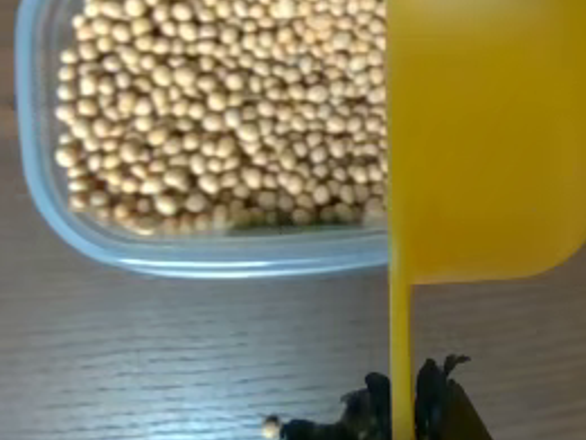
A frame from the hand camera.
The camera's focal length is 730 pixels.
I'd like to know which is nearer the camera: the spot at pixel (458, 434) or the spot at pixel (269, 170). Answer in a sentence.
In the depth comparison of the spot at pixel (458, 434) and the spot at pixel (269, 170), the closer one is the spot at pixel (458, 434).
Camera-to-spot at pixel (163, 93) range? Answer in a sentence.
The distance between the lens and the spot at pixel (163, 93) is 26.4 cm.
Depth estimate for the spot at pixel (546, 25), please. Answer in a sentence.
The depth at the spot at pixel (546, 25) is 8.2 cm.
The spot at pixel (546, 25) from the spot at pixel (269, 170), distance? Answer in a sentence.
The spot at pixel (546, 25) and the spot at pixel (269, 170) sit about 19.3 cm from each other.
